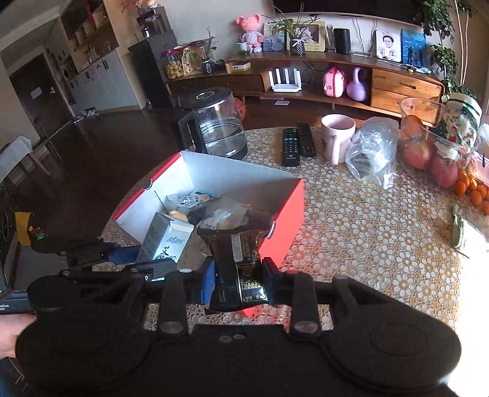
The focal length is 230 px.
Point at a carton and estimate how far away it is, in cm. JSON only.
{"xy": [167, 241], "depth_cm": 21.1}
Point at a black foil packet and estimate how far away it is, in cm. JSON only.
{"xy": [241, 260], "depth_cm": 12.7}
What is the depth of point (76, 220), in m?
1.490
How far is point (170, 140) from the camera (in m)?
1.903
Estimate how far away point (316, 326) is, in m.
0.056
